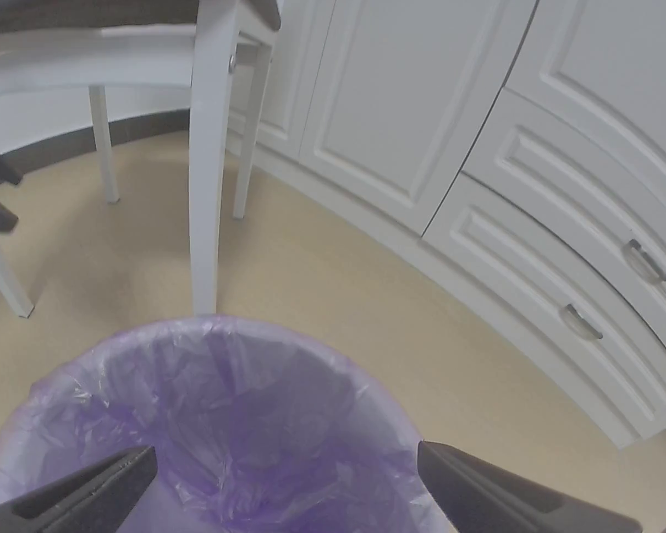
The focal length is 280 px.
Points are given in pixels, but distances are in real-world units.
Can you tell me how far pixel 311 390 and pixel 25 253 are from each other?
0.66m

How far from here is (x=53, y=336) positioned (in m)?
0.30

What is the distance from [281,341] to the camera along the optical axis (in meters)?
0.16

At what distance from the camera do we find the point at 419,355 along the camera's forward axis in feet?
1.70

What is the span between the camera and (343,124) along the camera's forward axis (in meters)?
0.67

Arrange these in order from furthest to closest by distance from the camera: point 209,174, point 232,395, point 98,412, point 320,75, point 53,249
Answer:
point 320,75
point 53,249
point 209,174
point 232,395
point 98,412

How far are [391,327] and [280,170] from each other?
0.58 m

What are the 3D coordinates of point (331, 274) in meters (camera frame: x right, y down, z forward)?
(-0.002, 0.016, 0.609)

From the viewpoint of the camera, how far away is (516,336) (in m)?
0.62

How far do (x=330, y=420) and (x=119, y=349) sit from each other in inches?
5.46

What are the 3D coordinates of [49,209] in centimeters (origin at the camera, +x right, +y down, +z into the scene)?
(-68.4, -17.2, 49.2)

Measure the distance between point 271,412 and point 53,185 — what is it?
35.58 inches

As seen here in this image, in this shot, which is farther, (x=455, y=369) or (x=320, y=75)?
(x=320, y=75)

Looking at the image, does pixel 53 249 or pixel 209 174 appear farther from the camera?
pixel 53 249

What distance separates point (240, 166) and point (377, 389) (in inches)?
21.47

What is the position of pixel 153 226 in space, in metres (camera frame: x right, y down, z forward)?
(-0.390, -0.098, 0.551)

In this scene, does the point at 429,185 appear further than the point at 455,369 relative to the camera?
Yes

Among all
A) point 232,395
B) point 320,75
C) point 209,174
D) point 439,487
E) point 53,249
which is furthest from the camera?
point 320,75

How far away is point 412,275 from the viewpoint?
0.71 meters

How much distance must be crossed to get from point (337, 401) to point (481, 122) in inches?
22.31

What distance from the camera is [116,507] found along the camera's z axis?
0.04m

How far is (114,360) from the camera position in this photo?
0.12 meters

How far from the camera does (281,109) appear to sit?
29.48 inches
